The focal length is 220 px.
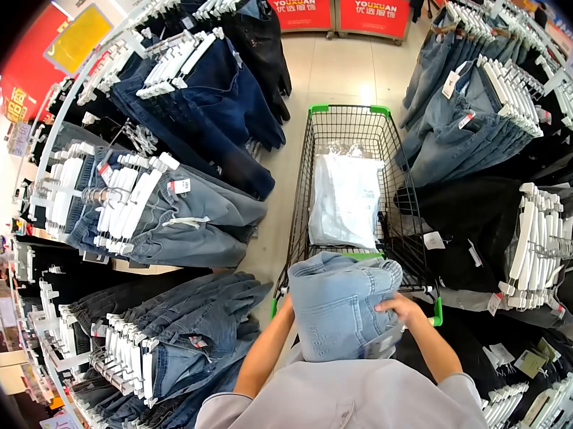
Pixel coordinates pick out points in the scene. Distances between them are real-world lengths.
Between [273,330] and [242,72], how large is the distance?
0.950m

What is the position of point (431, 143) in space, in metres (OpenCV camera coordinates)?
(0.680, -0.352, 0.837)

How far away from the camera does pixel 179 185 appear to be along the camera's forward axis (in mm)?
682

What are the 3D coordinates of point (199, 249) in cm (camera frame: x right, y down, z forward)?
(-40.9, 15.6, 95.6)

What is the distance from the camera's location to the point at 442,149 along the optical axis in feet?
2.461

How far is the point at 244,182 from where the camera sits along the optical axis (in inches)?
56.11

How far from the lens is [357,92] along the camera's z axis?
65.55 inches

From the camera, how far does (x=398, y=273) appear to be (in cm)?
40.0

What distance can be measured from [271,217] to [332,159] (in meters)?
0.772

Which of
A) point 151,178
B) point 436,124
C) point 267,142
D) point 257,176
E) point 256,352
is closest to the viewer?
point 256,352

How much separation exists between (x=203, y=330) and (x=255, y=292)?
1.850 feet

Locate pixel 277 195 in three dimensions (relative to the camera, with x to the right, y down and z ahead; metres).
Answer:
(-0.064, -0.141, 1.604)

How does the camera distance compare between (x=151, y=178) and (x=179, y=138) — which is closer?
(x=151, y=178)

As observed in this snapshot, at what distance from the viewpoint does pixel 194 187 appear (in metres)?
0.747

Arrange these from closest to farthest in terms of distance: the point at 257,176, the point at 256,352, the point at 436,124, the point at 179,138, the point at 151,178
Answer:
1. the point at 256,352
2. the point at 151,178
3. the point at 436,124
4. the point at 179,138
5. the point at 257,176

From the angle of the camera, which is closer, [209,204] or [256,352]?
[256,352]

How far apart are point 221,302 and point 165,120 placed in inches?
30.95

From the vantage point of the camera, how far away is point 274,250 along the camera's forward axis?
1574 mm

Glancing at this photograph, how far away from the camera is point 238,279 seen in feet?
4.086

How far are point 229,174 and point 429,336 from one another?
4.441 ft

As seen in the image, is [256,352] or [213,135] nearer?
[256,352]

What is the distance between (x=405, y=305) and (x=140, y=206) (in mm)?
695

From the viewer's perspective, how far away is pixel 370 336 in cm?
37.8
